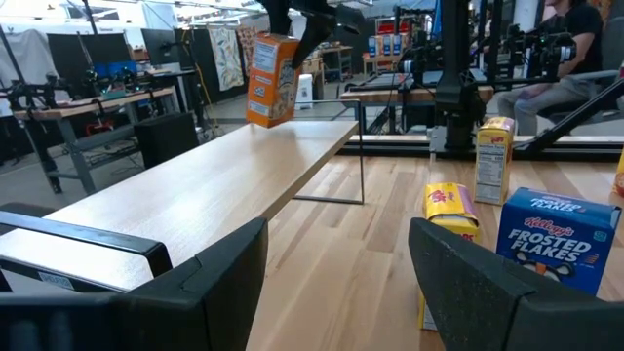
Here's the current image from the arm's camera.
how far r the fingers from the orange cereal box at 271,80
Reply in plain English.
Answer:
Measured from the fingertips, the orange cereal box at 271,80 is 0.360 metres away.
